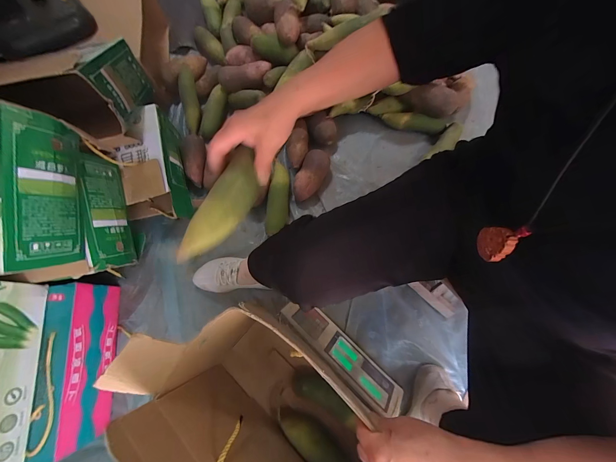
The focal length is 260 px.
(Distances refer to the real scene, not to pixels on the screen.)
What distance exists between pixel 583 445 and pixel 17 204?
776mm

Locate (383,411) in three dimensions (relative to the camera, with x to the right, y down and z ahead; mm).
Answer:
(162, 385, 559)

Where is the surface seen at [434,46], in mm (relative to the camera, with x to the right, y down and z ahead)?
(160, -233, 332)

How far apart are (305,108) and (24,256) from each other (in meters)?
0.501

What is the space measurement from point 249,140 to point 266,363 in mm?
450

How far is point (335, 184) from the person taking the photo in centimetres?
79.4

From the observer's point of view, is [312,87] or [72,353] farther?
[72,353]

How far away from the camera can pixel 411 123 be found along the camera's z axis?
0.809 meters

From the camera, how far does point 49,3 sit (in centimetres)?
71.2

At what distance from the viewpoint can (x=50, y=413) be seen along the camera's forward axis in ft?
1.691

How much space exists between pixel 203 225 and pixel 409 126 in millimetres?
738

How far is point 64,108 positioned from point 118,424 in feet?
2.704

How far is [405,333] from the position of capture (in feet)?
2.185

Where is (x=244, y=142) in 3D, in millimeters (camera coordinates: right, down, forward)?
(-81, -114, 335)

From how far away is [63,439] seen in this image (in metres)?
0.511

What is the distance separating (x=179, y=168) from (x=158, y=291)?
0.343 metres

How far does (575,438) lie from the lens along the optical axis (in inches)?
10.02

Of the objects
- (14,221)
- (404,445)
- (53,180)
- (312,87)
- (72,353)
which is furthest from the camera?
(72,353)

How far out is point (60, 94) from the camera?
0.663 metres

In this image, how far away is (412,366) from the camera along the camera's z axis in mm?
644

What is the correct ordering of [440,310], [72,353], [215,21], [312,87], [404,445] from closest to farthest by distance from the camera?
[404,445]
[312,87]
[72,353]
[440,310]
[215,21]

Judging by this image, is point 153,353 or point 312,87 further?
point 312,87

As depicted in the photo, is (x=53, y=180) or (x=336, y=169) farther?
(x=336, y=169)
